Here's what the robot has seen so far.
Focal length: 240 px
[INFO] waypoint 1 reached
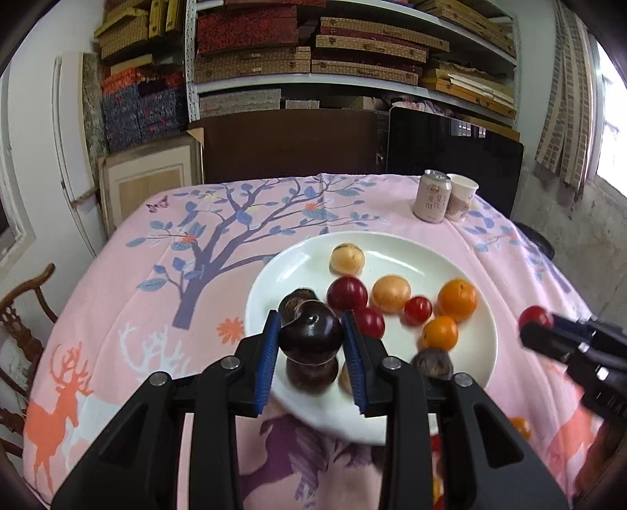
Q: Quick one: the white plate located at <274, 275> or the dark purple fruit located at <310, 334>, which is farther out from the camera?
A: the white plate
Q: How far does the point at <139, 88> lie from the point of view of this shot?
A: 80.4 cm
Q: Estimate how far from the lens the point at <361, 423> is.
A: 14.8 cm
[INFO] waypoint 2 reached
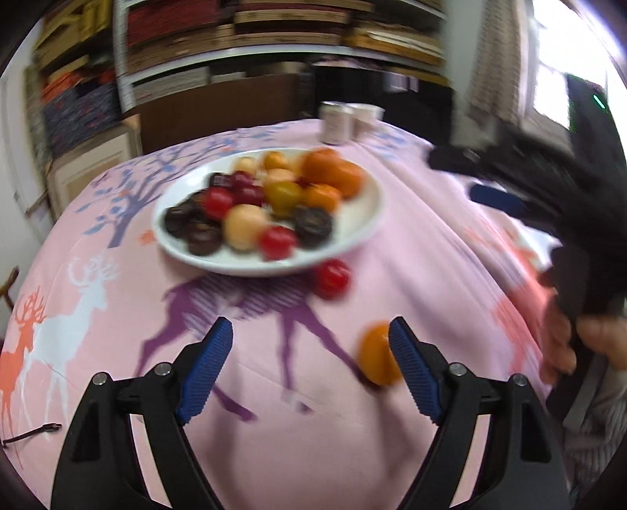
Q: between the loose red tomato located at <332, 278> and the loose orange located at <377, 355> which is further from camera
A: the loose red tomato
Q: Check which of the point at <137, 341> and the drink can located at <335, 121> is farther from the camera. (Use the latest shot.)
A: the drink can located at <335, 121>
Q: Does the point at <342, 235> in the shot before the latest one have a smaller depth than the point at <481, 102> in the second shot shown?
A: yes
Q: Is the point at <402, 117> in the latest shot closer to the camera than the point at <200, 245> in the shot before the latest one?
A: no
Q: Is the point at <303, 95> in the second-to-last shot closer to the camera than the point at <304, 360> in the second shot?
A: no
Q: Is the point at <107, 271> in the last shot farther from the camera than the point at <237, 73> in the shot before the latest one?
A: no
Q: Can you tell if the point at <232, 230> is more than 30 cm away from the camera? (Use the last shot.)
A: no
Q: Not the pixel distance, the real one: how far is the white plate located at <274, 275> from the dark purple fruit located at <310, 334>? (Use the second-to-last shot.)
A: 15.5 cm
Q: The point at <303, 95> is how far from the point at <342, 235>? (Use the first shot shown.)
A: 104.8 cm
